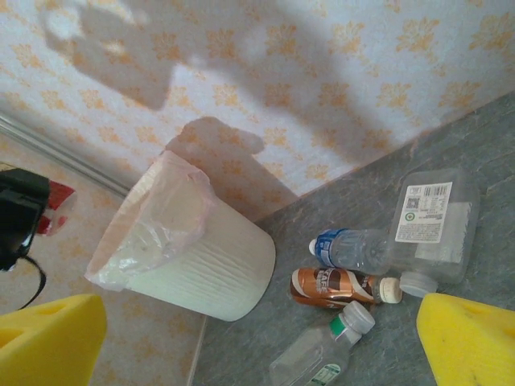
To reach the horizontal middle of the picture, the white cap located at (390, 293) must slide left.
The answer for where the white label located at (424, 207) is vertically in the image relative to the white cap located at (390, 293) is up.
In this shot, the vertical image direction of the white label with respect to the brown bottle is up.
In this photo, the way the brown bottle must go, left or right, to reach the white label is right.
